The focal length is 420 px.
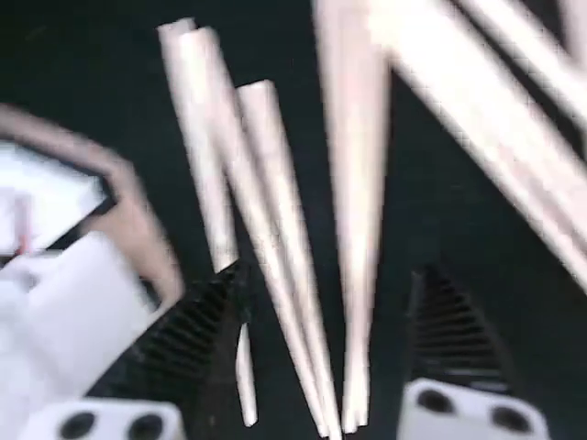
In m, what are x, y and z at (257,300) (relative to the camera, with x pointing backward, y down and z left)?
(-0.173, 0.035, 0.013)

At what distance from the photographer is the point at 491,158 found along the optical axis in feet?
0.431

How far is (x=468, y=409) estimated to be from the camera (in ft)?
0.239

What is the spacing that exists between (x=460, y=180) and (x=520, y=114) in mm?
26

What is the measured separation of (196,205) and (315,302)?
6.1 cm

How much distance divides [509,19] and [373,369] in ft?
0.462

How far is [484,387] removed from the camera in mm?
79

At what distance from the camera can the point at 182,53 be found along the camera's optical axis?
0.130 meters

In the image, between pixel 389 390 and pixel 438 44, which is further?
pixel 389 390

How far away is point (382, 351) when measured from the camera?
0.580ft

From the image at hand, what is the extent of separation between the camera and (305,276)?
0.537 ft

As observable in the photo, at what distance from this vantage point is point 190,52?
0.426 ft

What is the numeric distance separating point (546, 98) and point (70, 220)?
0.160m

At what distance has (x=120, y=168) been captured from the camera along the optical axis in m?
0.153

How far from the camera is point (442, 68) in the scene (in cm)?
12.1

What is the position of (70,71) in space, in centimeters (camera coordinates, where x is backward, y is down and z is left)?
(-13.8, -4.8, 7.2)

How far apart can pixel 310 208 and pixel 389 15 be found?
0.216 ft

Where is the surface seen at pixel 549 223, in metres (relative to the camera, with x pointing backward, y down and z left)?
(-0.139, 0.003, -0.087)

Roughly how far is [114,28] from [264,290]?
107 millimetres

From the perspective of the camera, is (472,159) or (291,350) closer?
(472,159)

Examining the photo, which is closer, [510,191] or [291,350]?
[510,191]
